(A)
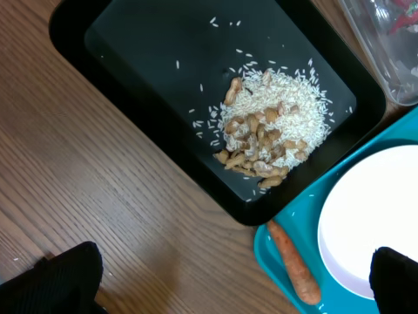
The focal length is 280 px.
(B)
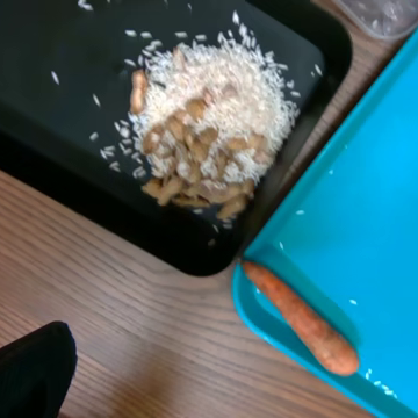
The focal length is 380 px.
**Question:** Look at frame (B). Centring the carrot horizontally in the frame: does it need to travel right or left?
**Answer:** Left

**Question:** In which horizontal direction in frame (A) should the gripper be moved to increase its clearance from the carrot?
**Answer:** Left

